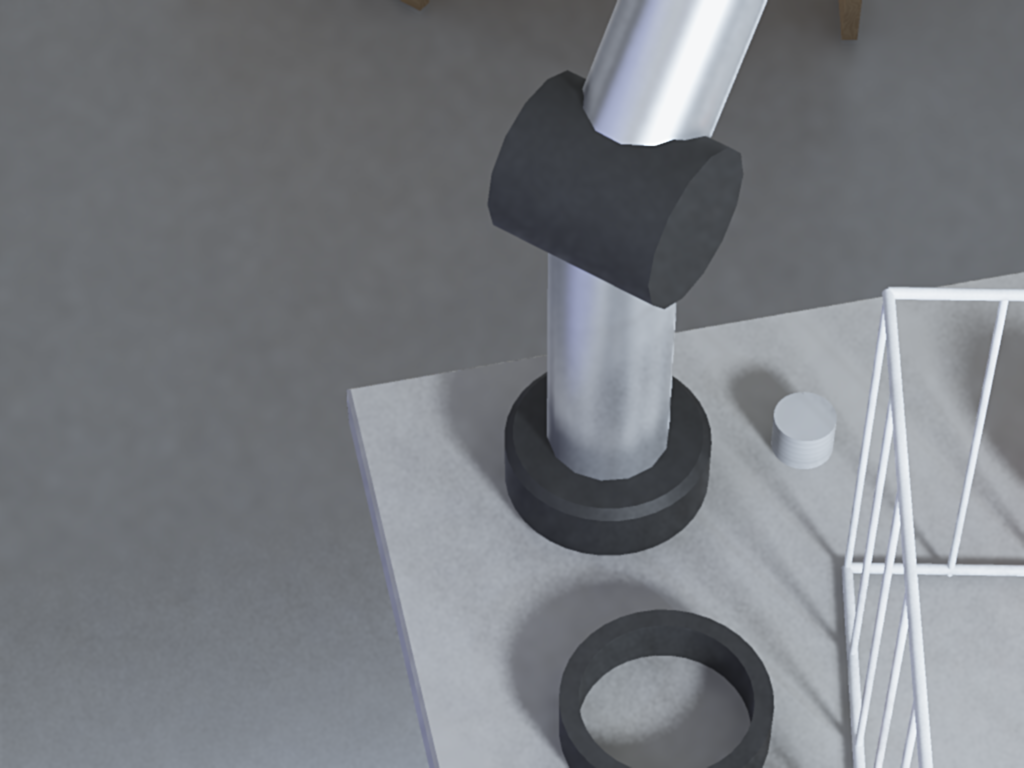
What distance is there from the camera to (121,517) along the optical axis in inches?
85.31

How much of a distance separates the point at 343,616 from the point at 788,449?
33.59 inches

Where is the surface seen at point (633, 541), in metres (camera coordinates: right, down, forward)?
(0.055, 0.072, 1.273)

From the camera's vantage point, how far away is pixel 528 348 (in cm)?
227.1

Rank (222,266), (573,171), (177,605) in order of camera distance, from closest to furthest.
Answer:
(573,171) < (177,605) < (222,266)

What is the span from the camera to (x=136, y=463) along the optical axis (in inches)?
86.61

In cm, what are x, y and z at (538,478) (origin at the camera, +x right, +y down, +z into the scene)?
(1.2, 4.3, 126.9)

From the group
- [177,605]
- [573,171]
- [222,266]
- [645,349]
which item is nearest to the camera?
[573,171]

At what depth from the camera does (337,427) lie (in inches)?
87.44

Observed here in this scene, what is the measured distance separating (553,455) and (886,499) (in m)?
0.159

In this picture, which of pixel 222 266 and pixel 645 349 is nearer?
pixel 645 349

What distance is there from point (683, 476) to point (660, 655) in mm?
83

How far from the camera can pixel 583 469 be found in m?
1.266

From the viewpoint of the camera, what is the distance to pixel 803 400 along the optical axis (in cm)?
131.3

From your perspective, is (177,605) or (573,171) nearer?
(573,171)

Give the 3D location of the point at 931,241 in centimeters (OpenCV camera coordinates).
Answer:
(35.2, -11.9, 234.1)

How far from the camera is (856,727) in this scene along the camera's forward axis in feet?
3.998

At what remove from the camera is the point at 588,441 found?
124.9 cm

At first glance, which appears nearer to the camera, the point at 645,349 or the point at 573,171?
the point at 573,171

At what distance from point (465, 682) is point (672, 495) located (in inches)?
4.98

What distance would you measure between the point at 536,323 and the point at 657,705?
42.22 inches

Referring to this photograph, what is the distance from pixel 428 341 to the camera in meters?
2.276

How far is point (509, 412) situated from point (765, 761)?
205 mm
